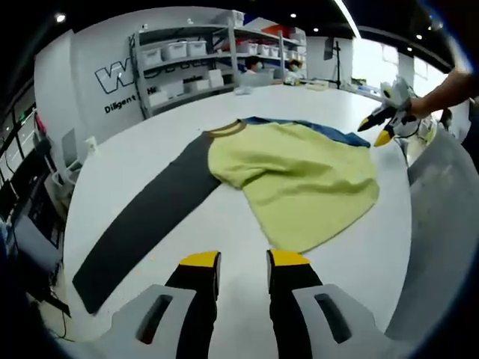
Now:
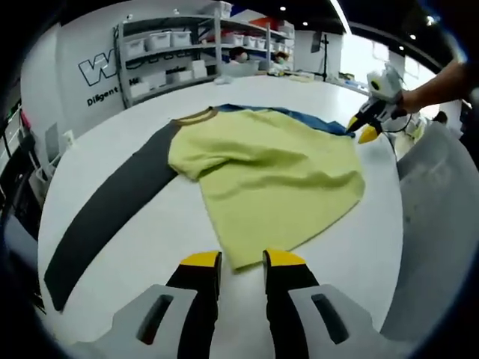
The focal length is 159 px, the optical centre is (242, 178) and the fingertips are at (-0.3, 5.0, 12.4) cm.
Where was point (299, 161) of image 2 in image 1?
[326, 171]
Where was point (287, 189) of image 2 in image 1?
[317, 195]
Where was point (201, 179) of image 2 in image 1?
[245, 187]
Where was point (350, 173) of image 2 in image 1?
[367, 180]
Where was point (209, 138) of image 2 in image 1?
[243, 150]
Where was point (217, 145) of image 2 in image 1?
[253, 157]
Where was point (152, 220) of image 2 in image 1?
[203, 223]
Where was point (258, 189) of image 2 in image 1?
[295, 195]
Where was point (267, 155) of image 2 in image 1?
[299, 166]
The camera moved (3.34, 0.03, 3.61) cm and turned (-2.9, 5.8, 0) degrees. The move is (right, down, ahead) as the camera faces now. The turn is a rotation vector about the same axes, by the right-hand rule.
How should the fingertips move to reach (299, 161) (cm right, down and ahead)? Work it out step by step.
Same point in image 1: (326, 171)
Lens distortion: small
Corrected for the turn = (326, 171) rotated by (2.9, -5.8, 0) degrees = (307, 163)
Parallax in x = 307 - 299 = 8 px, too small to triangulate
Estimated depth: about 20.8 cm
Right of the camera: about 7.9 cm
Down from the camera: about -2.4 cm
From the fingertips = (right, down, depth) - fingertips = (7.9, -2.4, 20.8) - (-0.3, 5.0, 12.4) = (8.2, -7.4, 8.4) cm
Would the fingertips close on that exact spot? no
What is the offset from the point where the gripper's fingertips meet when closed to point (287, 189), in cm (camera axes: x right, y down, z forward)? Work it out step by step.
Same point in image 1: (317, 195)
Lens distortion: too large to triangulate
Estimated depth: about 19.0 cm
Right of the camera = (x - centre x) * depth / focal length = (287 - 242) * 19.0 / 159 = 5.4 cm
Down from the camera = (y - centre y) * depth / focal length = (189 - 178) * 19.0 / 159 = 1.3 cm
From the fingertips = (right, down, depth) - fingertips = (5.4, 1.3, 19.0) - (-0.3, 5.0, 12.4) = (5.7, -3.7, 6.6) cm
Would the fingertips close on that exact spot? no
